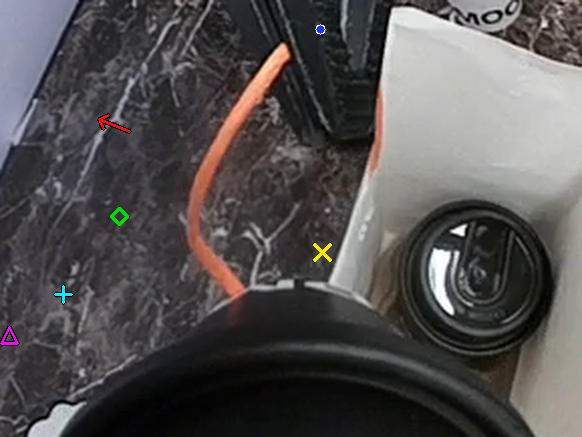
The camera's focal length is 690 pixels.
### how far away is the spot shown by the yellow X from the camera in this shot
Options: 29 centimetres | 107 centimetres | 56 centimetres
56 centimetres

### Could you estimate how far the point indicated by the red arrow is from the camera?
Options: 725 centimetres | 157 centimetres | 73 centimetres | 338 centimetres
73 centimetres

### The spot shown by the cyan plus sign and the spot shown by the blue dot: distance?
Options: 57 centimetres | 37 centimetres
57 centimetres

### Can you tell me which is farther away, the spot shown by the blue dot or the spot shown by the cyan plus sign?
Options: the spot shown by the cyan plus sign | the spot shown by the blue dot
the spot shown by the cyan plus sign

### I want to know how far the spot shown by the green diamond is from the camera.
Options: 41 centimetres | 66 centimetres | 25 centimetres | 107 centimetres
66 centimetres

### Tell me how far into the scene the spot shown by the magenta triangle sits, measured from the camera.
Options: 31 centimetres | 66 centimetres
66 centimetres

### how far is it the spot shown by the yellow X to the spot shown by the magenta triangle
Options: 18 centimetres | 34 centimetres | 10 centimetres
34 centimetres

